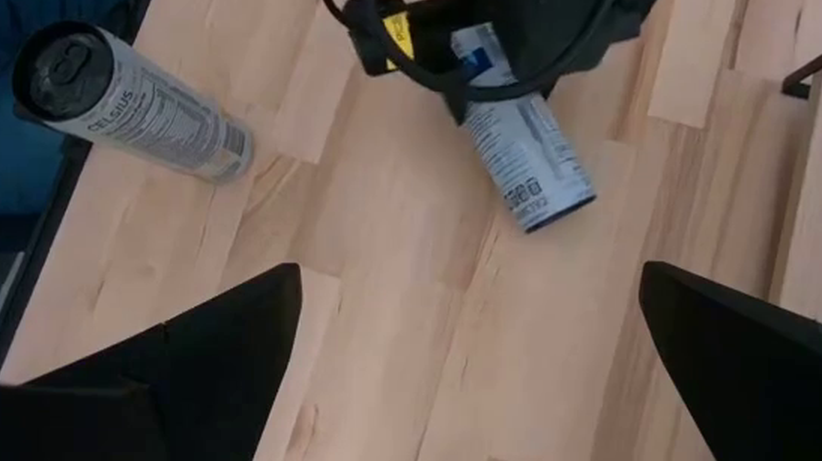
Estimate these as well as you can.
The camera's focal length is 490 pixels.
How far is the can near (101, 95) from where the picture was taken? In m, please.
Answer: 0.242
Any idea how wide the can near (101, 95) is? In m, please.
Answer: 0.052
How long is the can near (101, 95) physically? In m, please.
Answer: 0.153
